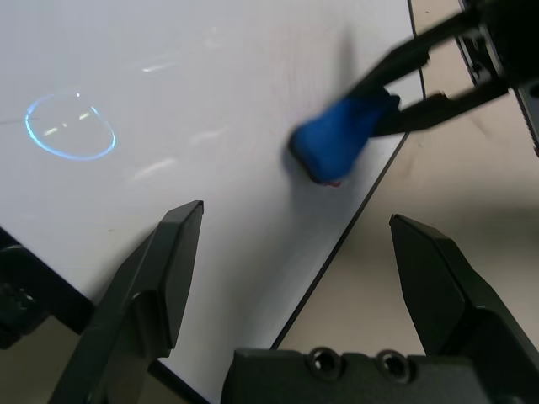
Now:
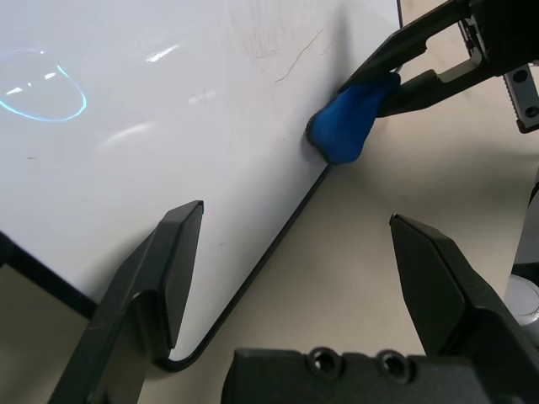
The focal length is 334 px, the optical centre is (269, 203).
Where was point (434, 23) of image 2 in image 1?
moved
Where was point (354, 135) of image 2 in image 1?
moved
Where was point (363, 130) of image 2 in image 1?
moved
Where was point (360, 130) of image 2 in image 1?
moved
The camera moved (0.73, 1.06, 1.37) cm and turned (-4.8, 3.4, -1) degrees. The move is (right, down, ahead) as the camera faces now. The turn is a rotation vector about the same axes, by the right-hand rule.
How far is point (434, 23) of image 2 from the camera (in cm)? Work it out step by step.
In image 1: it moved, so can't triangulate
Depth ≈ 18.1 cm
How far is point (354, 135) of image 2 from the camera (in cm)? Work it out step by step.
In image 1: it moved, so can't triangulate
Depth ≈ 21.2 cm
